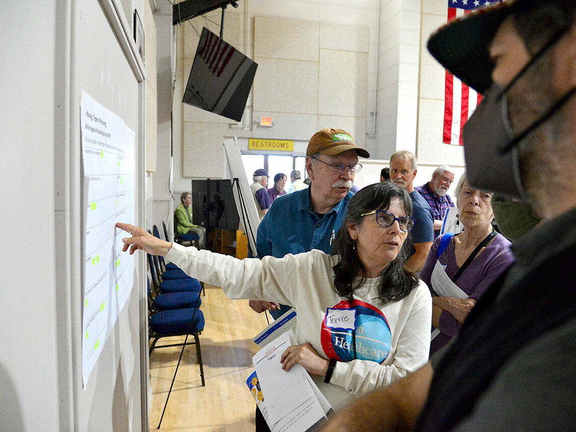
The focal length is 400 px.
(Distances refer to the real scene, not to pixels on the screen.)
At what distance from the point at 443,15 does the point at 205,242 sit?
22.3 ft

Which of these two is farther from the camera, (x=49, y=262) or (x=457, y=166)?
(x=457, y=166)

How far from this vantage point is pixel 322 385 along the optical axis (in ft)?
4.49

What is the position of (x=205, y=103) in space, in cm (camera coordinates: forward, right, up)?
(600, -125, 168)

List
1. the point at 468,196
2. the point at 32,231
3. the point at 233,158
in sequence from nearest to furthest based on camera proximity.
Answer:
1. the point at 32,231
2. the point at 468,196
3. the point at 233,158

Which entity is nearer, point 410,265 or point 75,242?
point 75,242

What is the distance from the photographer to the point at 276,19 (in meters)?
8.63

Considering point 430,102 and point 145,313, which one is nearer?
point 145,313

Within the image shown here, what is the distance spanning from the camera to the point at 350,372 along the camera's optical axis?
1.30 m

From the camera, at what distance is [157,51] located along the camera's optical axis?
636 centimetres

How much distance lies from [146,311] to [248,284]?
2.95 ft

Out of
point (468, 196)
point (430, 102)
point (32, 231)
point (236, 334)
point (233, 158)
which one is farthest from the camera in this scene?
point (430, 102)

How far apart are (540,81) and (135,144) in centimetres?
159

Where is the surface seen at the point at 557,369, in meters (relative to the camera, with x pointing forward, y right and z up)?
(0.35, 0.24, -0.14)

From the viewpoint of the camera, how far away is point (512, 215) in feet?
3.36

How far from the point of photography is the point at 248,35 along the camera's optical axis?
8.58 metres

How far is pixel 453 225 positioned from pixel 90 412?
115 inches

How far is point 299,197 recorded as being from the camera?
2.13m

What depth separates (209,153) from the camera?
27.8 ft

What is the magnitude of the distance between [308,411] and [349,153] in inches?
48.9

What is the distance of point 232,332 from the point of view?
14.3ft

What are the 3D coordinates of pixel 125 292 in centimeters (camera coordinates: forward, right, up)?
(146, -59, -28)

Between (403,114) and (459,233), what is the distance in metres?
6.91
